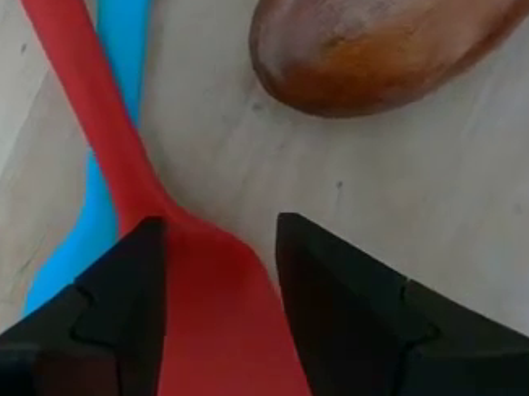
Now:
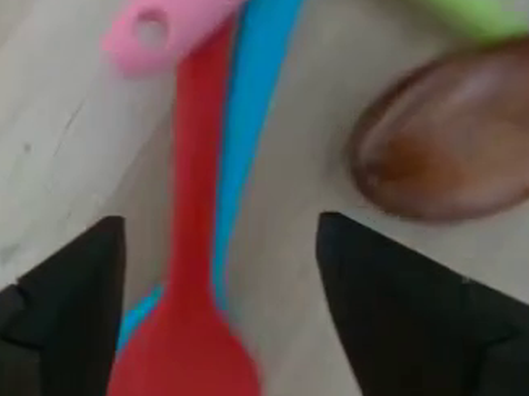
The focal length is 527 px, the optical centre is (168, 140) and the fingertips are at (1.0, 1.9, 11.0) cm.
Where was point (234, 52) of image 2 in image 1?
out of view
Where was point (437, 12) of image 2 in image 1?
out of view
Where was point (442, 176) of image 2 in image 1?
[367, 54]
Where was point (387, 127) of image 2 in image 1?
[293, 8]
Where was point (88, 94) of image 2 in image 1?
out of view
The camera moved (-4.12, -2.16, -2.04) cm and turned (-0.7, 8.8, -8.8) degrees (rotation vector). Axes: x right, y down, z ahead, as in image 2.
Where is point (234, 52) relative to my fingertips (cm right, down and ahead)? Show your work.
Same point in image 1: out of view, so can't triangulate
Depth by eye ≈ 12.6 cm
Right of the camera = (x − centre x) × depth ÷ focal length = (234 − 168) × 12.6 ÷ 527 = 1.6 cm
Down from the camera = (y − centre y) × depth ÷ focal length = (52 − 140) × 12.6 ÷ 527 = -2.1 cm
Offset = (right, down, depth) − fingertips = (1.6, -2.1, 12.6) − (1.0, 1.9, 11.0) = (0.6, -4.0, 1.6) cm
Would closing now pinch that exact spot? no
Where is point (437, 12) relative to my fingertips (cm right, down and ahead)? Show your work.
Same point in image 1: out of view, so can't triangulate
Depth by eye ≈ 13.7 cm
Right of the camera = (x − centre x) × depth ÷ focal length = (437 − 168) × 13.7 ÷ 527 = 7.0 cm
Down from the camera = (y − centre y) × depth ÷ focal length = (12 − 140) × 13.7 ÷ 527 = -3.3 cm
Offset = (right, down, depth) − fingertips = (7.0, -3.3, 13.7) − (1.0, 1.9, 11.0) = (6.0, -5.2, 2.7) cm
Would closing now pinch that exact spot? no
